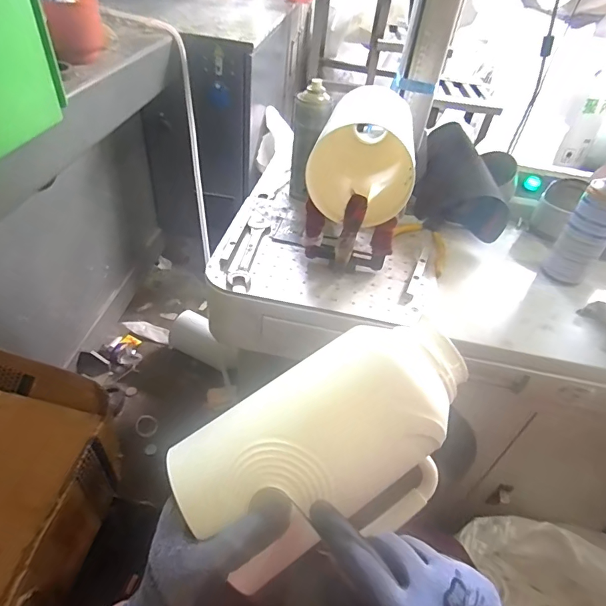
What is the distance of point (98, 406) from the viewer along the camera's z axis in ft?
2.789

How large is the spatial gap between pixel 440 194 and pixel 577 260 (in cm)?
25.9

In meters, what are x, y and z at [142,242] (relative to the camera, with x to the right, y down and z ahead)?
(-0.597, -0.225, 1.556)

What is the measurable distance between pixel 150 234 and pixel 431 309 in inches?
49.89

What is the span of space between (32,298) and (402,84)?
0.941 m

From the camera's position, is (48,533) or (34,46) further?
(48,533)

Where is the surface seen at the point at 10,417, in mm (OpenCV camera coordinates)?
(-549, 216, 784)

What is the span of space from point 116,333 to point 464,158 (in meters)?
1.215

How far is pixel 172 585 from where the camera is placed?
28.5cm

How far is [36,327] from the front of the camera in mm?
1032

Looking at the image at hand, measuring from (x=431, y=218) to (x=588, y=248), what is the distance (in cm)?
26.0

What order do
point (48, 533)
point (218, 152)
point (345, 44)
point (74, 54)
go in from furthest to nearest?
point (345, 44)
point (218, 152)
point (74, 54)
point (48, 533)

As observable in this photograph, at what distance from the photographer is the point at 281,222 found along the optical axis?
2.409ft

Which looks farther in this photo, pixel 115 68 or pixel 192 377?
pixel 192 377

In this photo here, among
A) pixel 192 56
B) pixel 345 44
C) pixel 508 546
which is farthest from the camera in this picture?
pixel 345 44

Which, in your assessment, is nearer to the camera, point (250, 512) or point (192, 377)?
point (250, 512)

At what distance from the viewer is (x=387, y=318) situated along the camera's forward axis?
57.9cm

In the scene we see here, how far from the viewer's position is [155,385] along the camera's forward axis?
1.374 m

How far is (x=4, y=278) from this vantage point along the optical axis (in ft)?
2.943

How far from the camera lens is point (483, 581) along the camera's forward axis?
0.272 meters

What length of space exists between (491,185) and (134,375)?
117.1cm

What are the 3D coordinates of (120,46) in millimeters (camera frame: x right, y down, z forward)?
(-429, -604, 982)

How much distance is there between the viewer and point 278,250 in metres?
0.668
